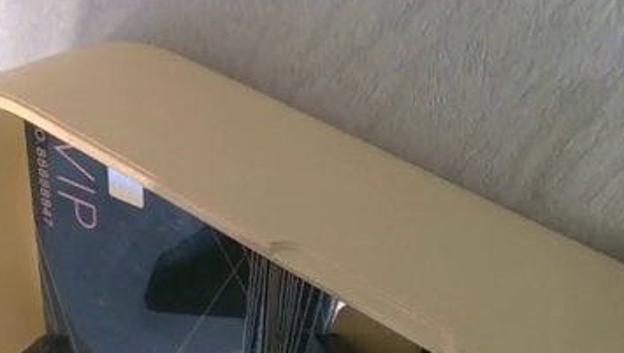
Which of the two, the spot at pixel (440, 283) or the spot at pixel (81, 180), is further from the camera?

spot at pixel (81, 180)

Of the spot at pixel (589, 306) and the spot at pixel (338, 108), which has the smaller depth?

spot at pixel (589, 306)

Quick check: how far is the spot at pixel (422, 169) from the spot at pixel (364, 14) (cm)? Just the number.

2.7

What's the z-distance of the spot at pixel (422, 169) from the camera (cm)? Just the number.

12.4

